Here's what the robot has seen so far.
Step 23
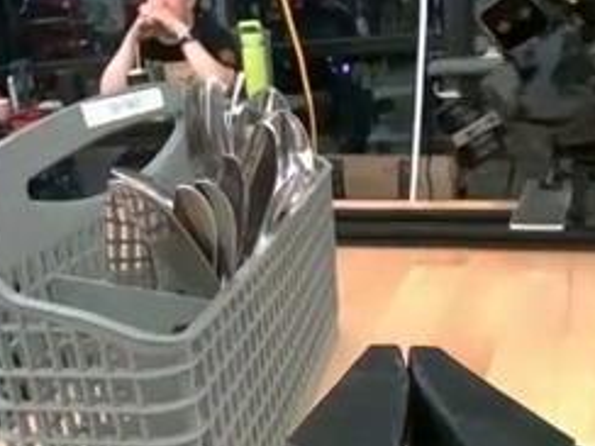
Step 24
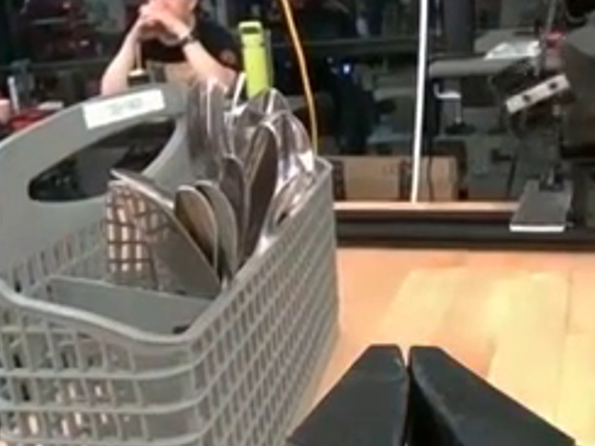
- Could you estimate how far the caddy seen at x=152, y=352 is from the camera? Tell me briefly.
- The camera is 296 mm from the caddy seen at x=152, y=352.
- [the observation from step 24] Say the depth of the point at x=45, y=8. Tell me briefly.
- Approximately 3804 mm.
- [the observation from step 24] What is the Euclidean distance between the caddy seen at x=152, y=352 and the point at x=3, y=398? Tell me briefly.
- roughly 75 mm
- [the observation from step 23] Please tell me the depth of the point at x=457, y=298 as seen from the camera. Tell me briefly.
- 639 mm from the camera.
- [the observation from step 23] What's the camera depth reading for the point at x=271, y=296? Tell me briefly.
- I'd say 411 mm.
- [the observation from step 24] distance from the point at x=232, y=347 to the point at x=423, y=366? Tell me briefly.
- My estimate is 253 mm.
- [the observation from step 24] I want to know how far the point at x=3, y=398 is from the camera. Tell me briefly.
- Roughly 323 mm from the viewpoint.
